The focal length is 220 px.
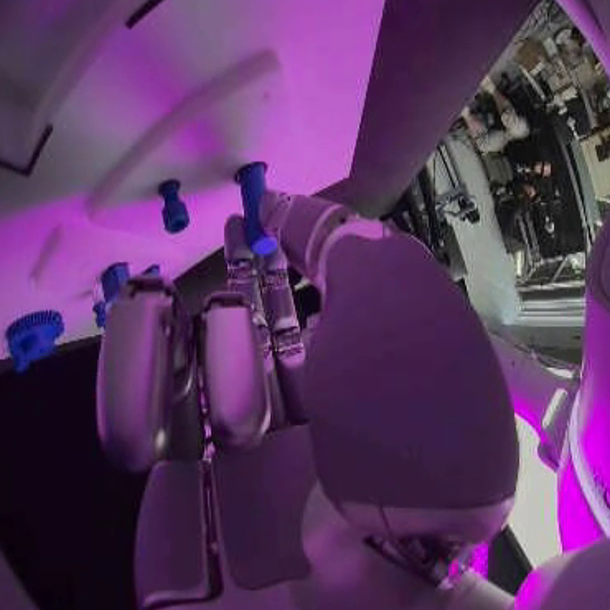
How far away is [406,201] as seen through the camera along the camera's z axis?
0.464 metres

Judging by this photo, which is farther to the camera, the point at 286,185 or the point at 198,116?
the point at 286,185

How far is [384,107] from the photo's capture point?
0.130 meters

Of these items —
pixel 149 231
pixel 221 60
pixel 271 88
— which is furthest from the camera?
pixel 149 231

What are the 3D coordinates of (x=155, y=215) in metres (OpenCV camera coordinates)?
(-0.094, -0.043, 0.117)

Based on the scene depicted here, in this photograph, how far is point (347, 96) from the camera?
0.107 metres

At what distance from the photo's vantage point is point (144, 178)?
0.284 ft

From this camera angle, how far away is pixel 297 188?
19.6 centimetres

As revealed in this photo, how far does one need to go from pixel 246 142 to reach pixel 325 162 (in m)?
0.088

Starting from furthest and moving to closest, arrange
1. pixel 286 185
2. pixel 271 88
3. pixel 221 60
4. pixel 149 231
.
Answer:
pixel 286 185 > pixel 149 231 > pixel 271 88 > pixel 221 60

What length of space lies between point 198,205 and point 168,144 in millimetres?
57

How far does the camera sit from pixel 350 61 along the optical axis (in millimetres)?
83

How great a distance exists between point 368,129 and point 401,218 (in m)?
0.427

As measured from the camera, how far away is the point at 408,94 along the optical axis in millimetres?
121

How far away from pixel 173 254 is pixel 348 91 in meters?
0.177

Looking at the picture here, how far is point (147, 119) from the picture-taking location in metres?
0.062

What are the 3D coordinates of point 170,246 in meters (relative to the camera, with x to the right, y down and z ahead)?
(-0.113, -0.038, 0.166)

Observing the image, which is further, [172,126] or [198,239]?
[198,239]

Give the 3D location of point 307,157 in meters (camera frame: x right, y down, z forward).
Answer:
(0.001, -0.089, 0.154)

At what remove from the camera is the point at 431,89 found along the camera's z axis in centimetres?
12.0

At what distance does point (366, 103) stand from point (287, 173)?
73 millimetres

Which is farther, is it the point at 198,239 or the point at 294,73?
the point at 198,239

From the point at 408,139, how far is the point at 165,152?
22.2cm
